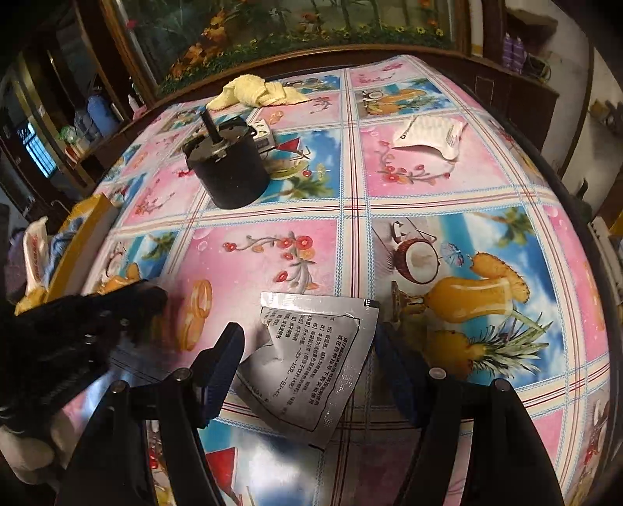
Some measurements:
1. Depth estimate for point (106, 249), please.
Point (106, 249) appears at a camera distance of 228 mm.
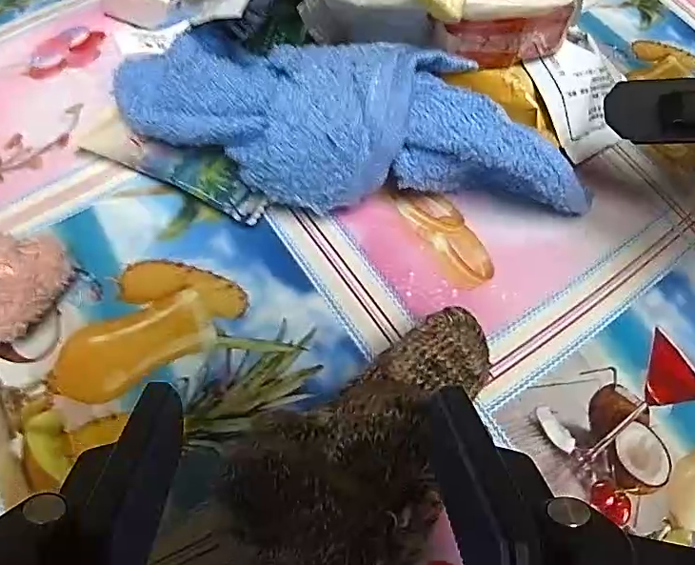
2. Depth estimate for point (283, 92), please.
Point (283, 92) appears at a camera distance of 183 mm.
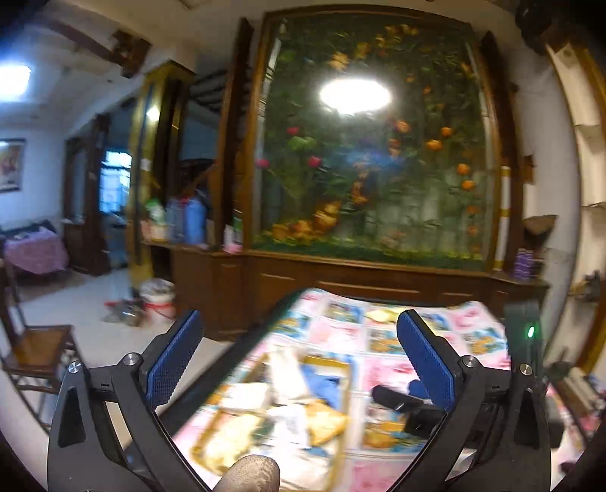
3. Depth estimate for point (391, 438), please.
Point (391, 438) appears at a camera distance of 257 mm.
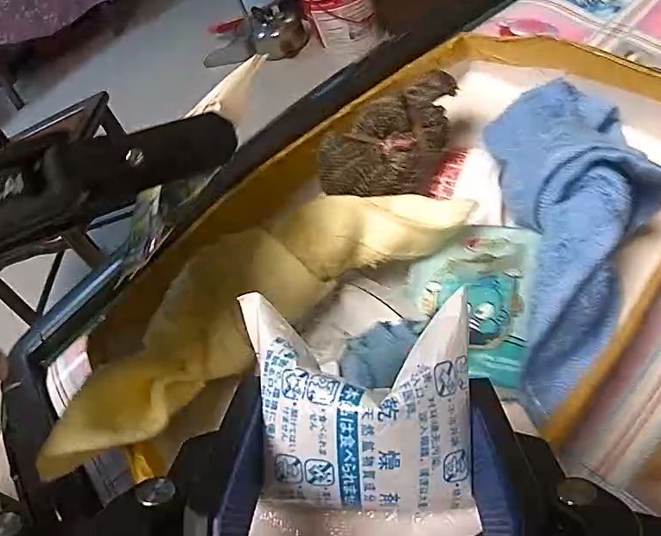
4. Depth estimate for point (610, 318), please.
Point (610, 318) appears at a camera distance of 190 mm.
